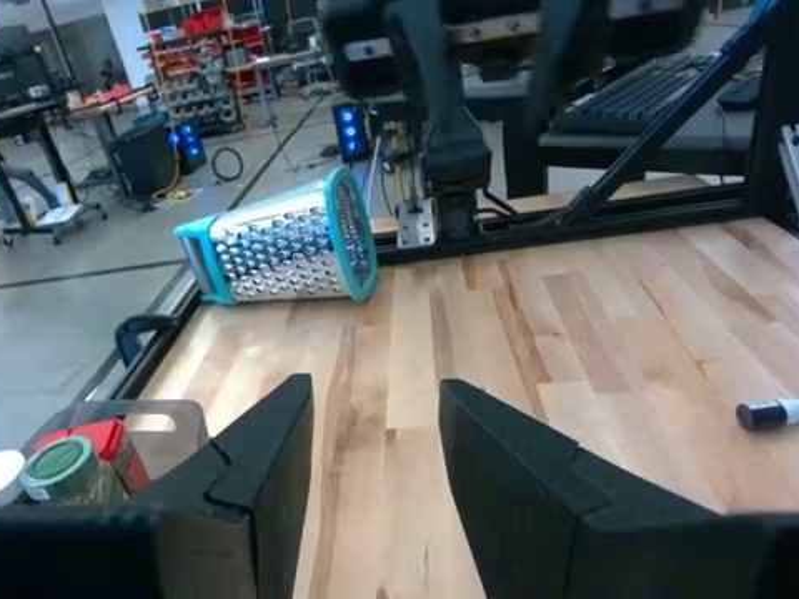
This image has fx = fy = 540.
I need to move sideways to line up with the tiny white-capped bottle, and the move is 29.6 cm right.
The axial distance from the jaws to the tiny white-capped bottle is 23.3 cm.
